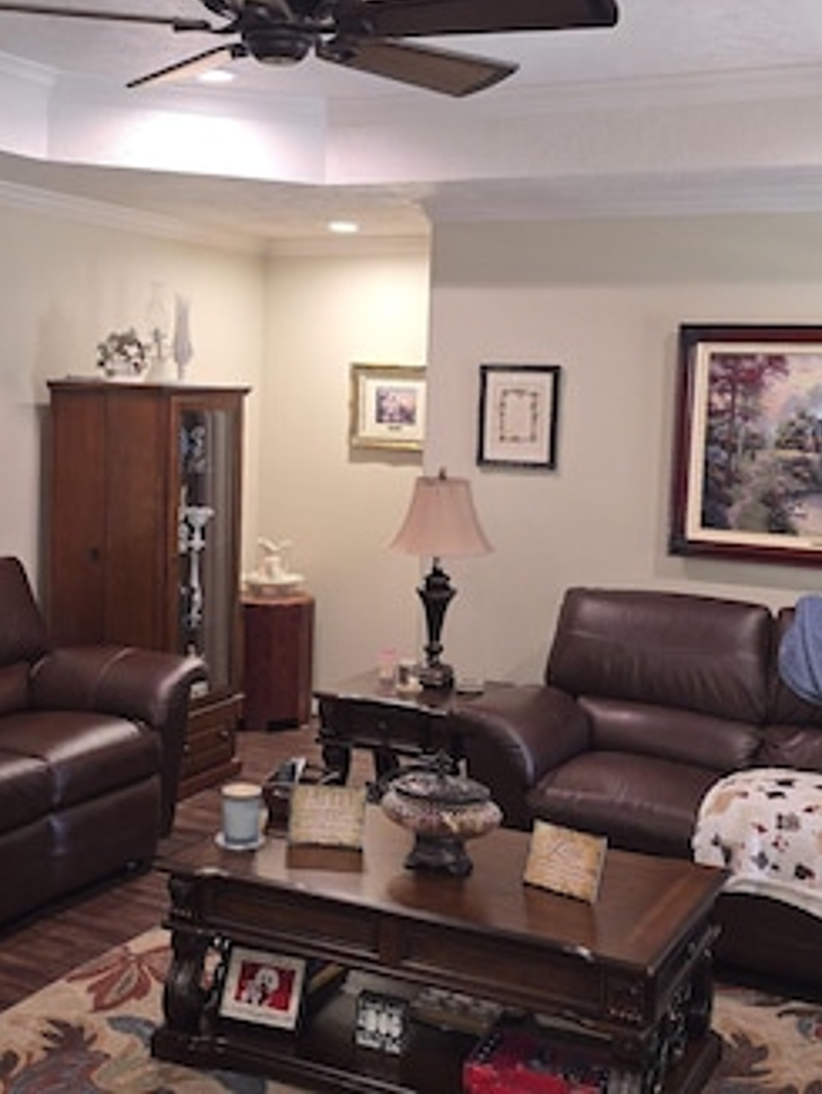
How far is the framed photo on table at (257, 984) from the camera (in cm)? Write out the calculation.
Edges: (224, 981), (303, 996)
True size ≈ 19.5 cm
Size in pixels = √((303 − 224)² + (996 − 981)²) = 80 px
Focal length ≈ 1400 px
Distance = focal length × true size / size in pixels = 1400 × 19.5 / 80 = 341.2 cm
